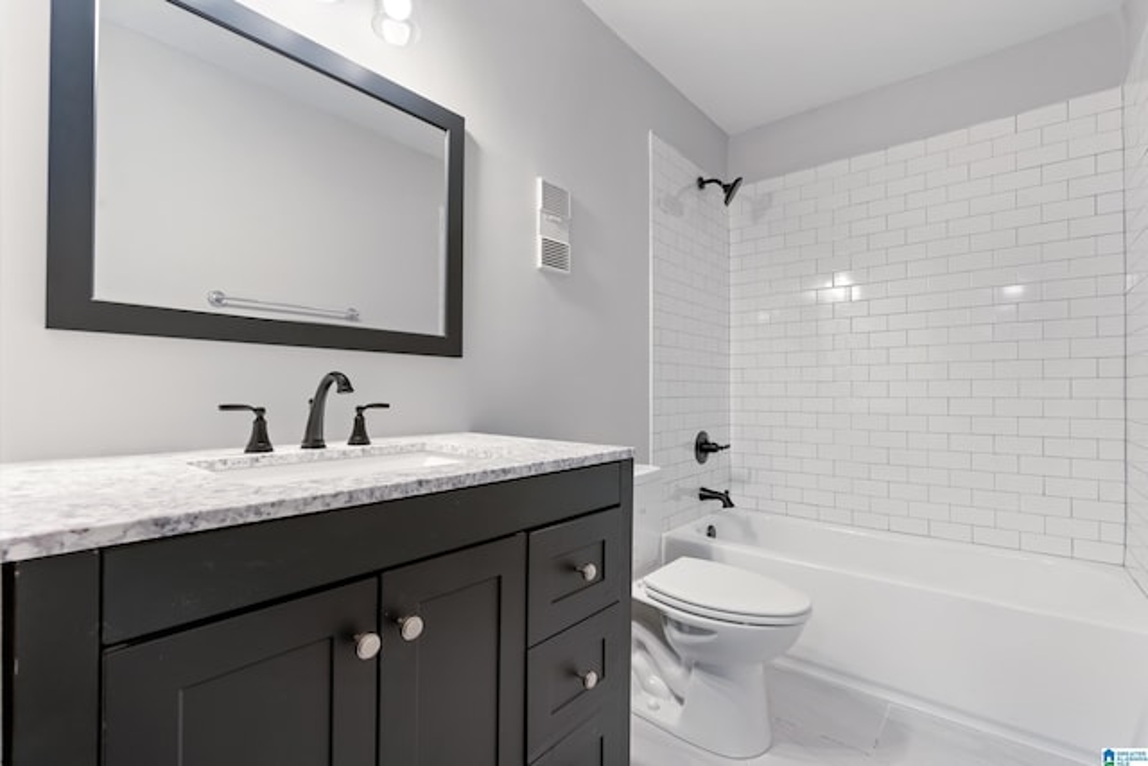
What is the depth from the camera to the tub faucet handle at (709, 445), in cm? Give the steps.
Opposite edges: (693, 447), (730, 447)
Physical size across the line of sight ~ 19.2 cm
Apparent size = 730 - 693 = 37 px
Focal length ~ 540 px
Depth = focal length * physical size / apparent size = 540 * 19.2 / 37 = 280.2 cm
